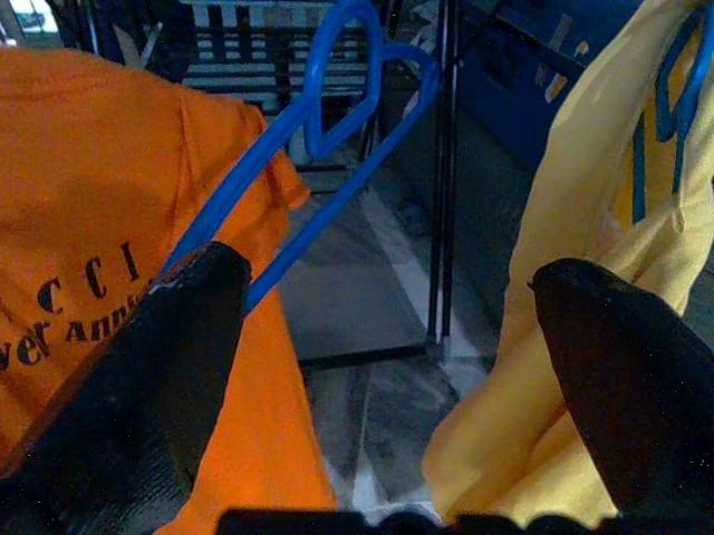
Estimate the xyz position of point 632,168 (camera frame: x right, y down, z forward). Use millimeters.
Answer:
(150, -51, 241)

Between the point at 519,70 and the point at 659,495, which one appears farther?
the point at 519,70

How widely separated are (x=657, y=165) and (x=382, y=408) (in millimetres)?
732

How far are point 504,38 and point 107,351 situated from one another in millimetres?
776

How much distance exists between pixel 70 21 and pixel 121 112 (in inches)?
21.09

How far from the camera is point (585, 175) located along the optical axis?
10.14 inches

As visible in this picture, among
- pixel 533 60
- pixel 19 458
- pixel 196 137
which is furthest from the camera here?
pixel 533 60

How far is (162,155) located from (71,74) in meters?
0.06

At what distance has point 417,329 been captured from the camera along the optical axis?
1.00 m

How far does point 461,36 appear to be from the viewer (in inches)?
28.40

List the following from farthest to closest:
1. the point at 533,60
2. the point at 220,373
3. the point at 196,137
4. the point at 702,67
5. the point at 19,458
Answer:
the point at 533,60 > the point at 196,137 > the point at 702,67 > the point at 220,373 > the point at 19,458

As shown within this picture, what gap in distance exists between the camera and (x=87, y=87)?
222mm

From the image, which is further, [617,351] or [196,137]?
[196,137]

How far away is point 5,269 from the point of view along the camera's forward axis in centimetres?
21.6

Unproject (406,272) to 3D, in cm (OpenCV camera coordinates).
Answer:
(12.8, 2.7, 113.6)

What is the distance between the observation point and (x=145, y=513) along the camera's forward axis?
6.2cm

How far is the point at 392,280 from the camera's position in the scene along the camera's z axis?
1.11 m

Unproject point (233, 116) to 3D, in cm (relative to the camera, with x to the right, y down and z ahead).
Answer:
(-8.3, -9.9, 30.2)

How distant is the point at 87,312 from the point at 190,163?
0.11 metres

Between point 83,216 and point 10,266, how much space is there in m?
0.04

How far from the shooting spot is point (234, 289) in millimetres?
91

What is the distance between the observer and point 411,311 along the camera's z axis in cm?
103.9

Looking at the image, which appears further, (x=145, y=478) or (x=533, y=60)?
(x=533, y=60)
